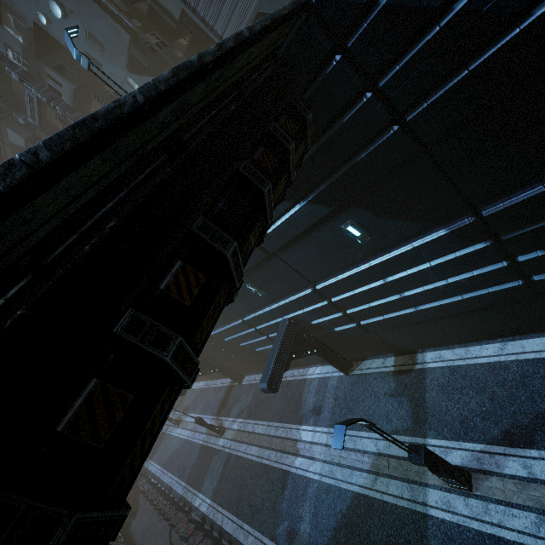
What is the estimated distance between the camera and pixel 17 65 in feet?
68.7

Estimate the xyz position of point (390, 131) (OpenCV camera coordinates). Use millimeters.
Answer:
(2632, -3146, 6082)

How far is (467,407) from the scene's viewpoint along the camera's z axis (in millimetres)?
9812

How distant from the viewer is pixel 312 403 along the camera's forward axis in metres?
15.9

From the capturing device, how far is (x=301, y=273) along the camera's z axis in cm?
1130

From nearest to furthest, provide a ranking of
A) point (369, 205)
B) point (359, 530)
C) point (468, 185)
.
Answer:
point (468, 185)
point (369, 205)
point (359, 530)

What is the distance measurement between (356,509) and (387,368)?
5.82 m

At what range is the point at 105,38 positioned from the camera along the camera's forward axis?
1872 centimetres

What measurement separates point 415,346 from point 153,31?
2659 centimetres

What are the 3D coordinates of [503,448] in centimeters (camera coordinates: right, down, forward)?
(715, 543, 842)

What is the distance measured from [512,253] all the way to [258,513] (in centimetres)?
1646

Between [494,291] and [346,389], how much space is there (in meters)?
8.85

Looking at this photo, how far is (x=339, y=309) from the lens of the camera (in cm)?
1195

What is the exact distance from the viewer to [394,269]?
9062 mm

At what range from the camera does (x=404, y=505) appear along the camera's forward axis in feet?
31.2

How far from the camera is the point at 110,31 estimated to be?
1830cm

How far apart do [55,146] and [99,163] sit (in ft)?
2.68

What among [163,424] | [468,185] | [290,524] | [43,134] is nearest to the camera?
[163,424]

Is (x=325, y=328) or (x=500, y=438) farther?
(x=325, y=328)

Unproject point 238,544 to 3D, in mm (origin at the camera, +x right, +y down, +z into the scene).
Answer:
(-1782, 14056, 14078)

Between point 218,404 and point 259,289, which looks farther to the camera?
point 218,404

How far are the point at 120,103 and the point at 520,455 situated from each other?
485 inches

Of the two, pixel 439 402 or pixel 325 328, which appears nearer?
pixel 439 402
